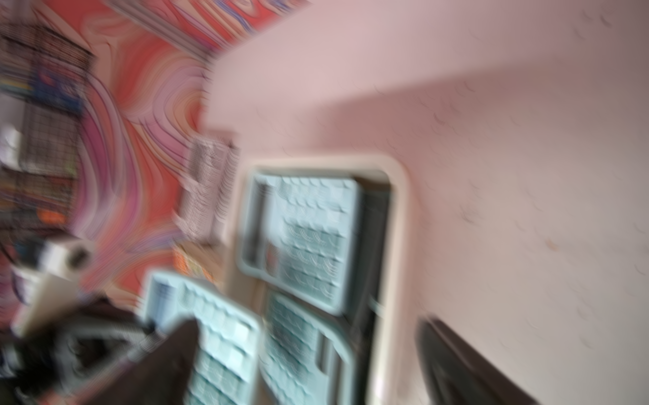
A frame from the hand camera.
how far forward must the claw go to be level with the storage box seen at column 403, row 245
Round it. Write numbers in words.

Seven centimetres

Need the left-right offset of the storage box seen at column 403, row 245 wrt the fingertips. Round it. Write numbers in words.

Right by seven centimetres

